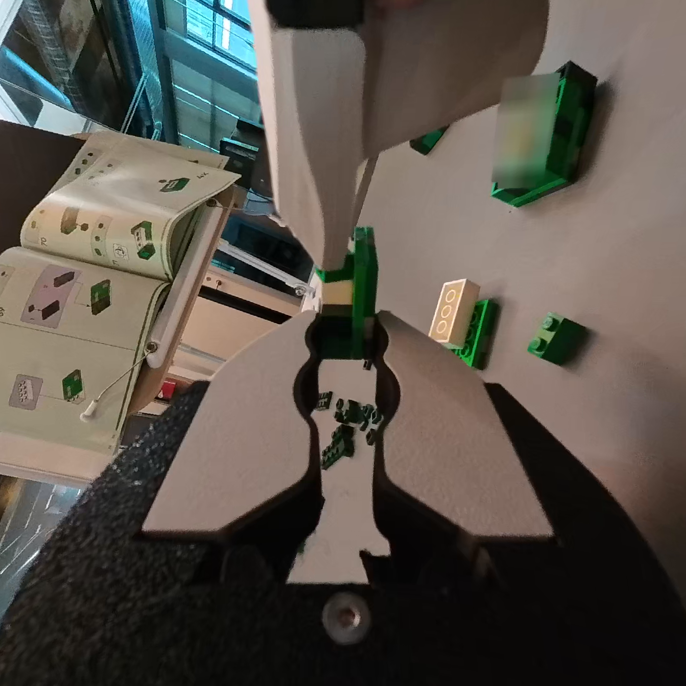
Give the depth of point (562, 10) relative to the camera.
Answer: It's 21.6cm away.
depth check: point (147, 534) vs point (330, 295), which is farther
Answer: Point (330, 295) is deeper.
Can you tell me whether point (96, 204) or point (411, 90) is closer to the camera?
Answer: That would be point (411, 90).
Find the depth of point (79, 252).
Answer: Close to 42.8cm.
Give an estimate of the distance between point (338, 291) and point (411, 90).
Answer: About 5.6cm apart.
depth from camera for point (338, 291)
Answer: About 12.0cm.
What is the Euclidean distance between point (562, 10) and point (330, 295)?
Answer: Estimated: 22.8cm.
